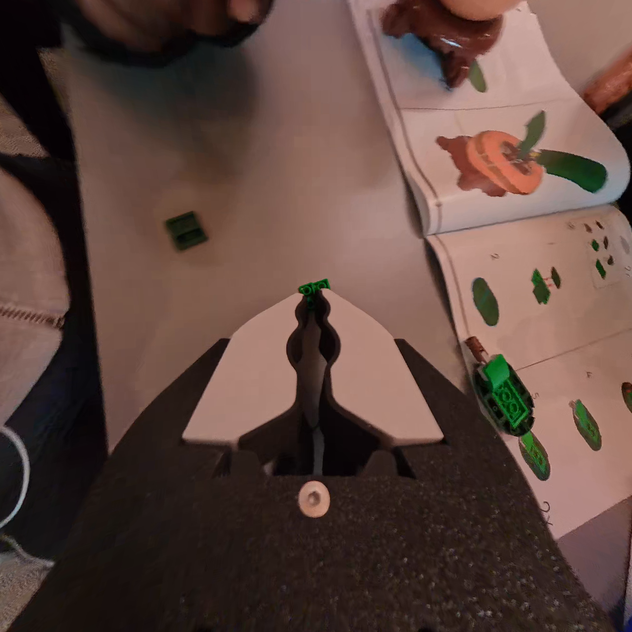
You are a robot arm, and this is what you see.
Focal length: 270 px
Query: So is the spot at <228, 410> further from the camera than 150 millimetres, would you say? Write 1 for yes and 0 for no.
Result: 0
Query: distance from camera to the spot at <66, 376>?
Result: Looks like 188 millimetres.
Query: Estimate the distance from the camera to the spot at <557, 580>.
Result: Roughly 43 millimetres from the viewpoint.
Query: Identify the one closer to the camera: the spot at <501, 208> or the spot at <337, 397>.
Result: The closer one is the spot at <337, 397>.
